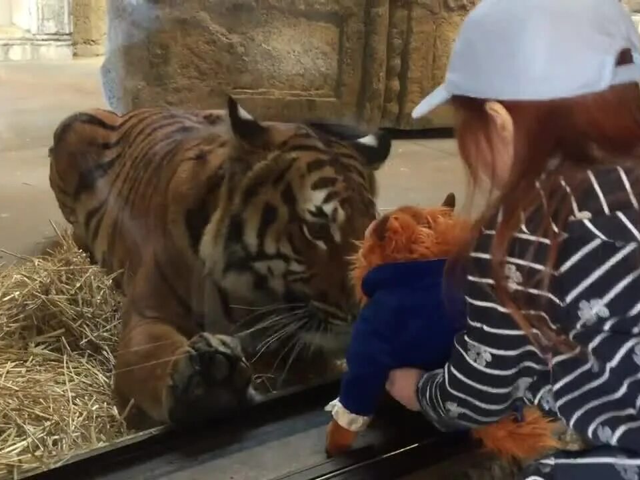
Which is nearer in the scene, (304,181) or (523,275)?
(523,275)

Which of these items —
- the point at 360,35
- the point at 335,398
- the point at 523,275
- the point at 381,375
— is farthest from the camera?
the point at 360,35

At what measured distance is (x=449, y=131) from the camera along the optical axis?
55.2 inches

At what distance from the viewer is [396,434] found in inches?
58.9

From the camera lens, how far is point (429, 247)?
1.34 metres

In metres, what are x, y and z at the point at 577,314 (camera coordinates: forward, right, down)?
(0.97, 0.29, 0.08)

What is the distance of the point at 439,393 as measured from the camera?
118cm

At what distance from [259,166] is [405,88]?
75 cm

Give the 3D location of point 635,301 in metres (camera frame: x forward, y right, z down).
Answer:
(0.94, 0.34, 0.07)

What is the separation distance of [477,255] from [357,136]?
2.45 ft

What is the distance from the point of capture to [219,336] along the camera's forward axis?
1.46 meters

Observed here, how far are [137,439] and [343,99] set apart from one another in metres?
0.88

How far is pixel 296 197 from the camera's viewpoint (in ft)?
5.05

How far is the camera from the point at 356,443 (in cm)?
145

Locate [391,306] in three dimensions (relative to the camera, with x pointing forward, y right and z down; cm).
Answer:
(128, 11, 10)

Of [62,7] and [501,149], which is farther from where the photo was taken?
[62,7]

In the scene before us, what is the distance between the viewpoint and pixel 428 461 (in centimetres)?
148

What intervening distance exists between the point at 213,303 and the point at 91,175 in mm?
433

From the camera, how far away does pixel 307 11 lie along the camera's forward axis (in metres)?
1.85

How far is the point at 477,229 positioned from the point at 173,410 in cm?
62

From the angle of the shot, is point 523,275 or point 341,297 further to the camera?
point 341,297

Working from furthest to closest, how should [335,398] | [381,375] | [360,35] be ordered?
[360,35], [335,398], [381,375]

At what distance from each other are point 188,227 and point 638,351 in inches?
33.6
